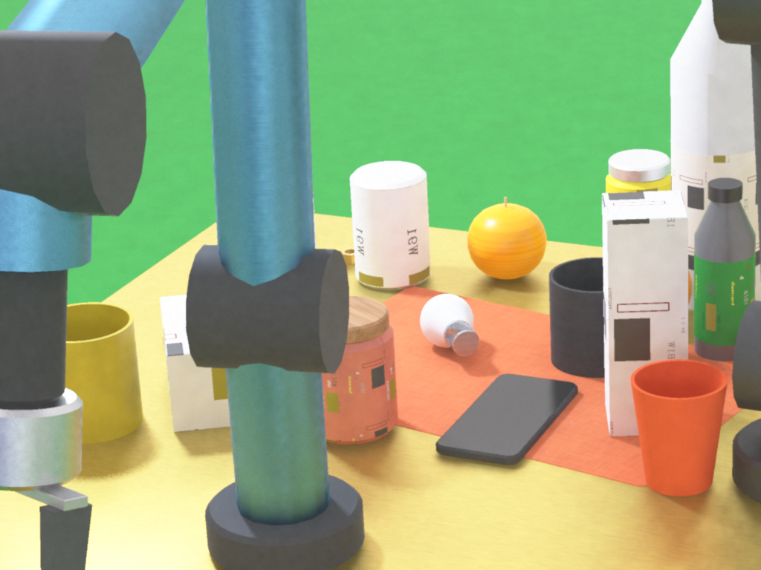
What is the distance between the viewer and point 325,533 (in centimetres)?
168.8

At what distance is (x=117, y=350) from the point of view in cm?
190.9

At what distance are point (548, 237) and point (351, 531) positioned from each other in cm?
247.9

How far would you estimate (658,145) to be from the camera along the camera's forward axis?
459.8cm

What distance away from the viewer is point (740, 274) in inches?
78.16

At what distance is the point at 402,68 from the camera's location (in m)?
5.185

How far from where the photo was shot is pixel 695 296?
79.36 inches

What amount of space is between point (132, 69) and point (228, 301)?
492 mm

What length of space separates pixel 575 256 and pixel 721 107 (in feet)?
0.932

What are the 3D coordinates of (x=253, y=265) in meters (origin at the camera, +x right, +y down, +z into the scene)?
(-0.091, -0.014, 1.626)

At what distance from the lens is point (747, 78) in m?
2.038

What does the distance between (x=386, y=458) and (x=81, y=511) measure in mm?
738

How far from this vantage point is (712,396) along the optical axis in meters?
1.746

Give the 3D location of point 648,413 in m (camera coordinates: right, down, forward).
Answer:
(0.207, 0.099, 1.758)

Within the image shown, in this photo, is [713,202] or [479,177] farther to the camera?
[479,177]

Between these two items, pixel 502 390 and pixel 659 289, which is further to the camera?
pixel 502 390

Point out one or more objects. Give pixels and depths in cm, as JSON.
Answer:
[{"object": "bulb", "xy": [449, 324], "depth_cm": 203.5}, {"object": "jar", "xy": [363, 378], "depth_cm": 187.1}]

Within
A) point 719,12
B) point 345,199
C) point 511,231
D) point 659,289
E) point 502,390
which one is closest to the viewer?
point 719,12
